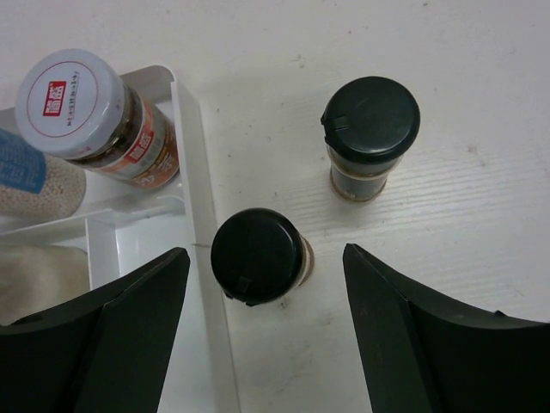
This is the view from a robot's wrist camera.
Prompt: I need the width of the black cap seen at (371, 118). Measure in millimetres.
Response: roughly 41mm

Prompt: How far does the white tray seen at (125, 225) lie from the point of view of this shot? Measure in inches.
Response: The white tray seen at (125, 225) sits about 10.3in away.

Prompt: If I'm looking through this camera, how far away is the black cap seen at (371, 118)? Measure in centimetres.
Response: It's roughly 14.5cm from the lens.

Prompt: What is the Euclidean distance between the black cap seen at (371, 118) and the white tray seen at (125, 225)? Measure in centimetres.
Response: About 20.5cm apart.

